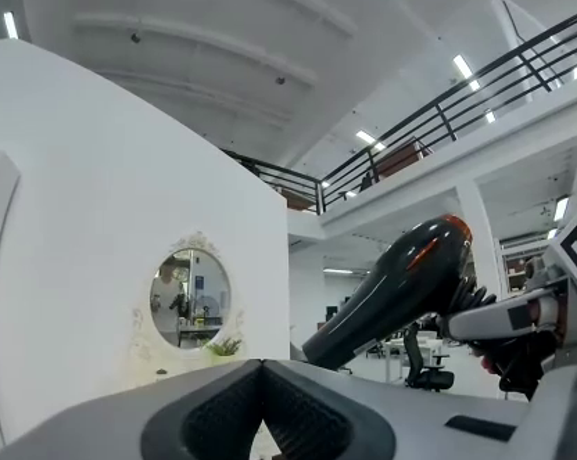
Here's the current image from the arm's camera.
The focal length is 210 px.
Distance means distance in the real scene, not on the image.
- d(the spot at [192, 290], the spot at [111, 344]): 52 cm
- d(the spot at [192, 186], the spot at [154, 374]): 111 cm
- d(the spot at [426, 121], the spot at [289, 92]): 311 cm
